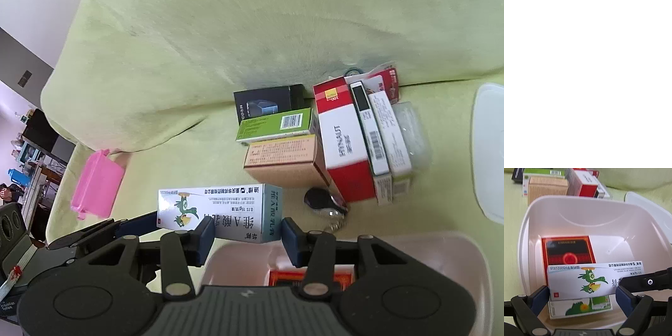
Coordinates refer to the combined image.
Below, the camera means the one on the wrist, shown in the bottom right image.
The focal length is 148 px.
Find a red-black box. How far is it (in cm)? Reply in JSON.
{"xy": [568, 251], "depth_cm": 31.7}
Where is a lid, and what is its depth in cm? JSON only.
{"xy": [659, 218], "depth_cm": 54.3}
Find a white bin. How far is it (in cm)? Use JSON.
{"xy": [524, 236], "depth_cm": 21.0}
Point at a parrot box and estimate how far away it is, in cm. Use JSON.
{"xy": [583, 281], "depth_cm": 15.8}
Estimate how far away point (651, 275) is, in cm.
13.7
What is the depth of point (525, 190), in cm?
38.4
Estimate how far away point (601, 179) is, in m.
0.519
